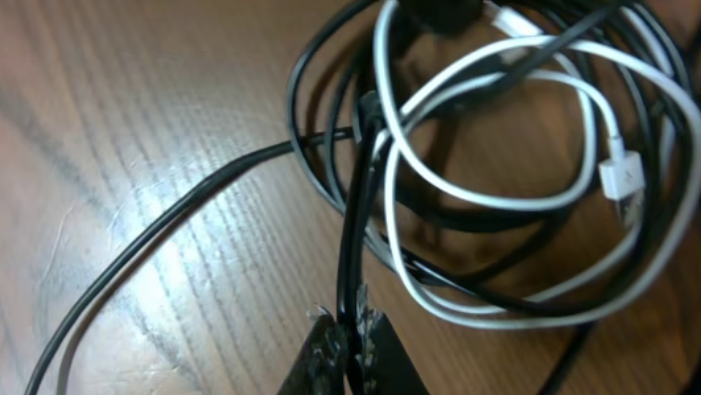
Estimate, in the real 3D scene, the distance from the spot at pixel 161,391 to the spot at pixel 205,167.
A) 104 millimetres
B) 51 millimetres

A

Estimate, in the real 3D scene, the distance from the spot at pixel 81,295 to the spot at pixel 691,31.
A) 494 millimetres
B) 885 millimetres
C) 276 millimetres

C

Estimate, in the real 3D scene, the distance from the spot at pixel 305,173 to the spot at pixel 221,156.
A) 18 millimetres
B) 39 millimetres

B

